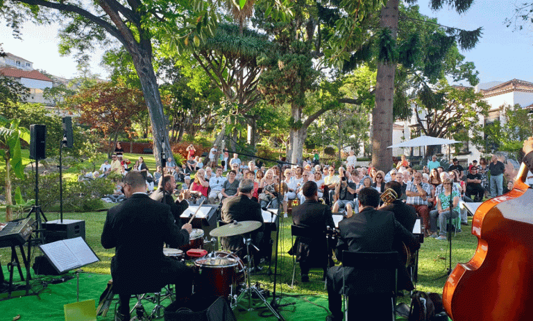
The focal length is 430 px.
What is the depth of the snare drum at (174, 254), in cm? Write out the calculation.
Endpoints: (163, 249), (184, 256)
True size ≈ 27.5 cm
Size in pixels = √((184 - 163)² + (256 - 249)²) = 22 px
Depth = focal length × true size / size in pixels = 430 × 27.5 / 22 = 537.5 cm
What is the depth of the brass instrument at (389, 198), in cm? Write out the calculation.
Endpoints: (379, 207), (397, 194)
True size ≈ 32.3 cm
Size in pixels = √((397 - 379)² + (207 - 194)²) = 22 px
Depth = focal length × true size / size in pixels = 430 × 32.3 / 22 = 631.3 cm
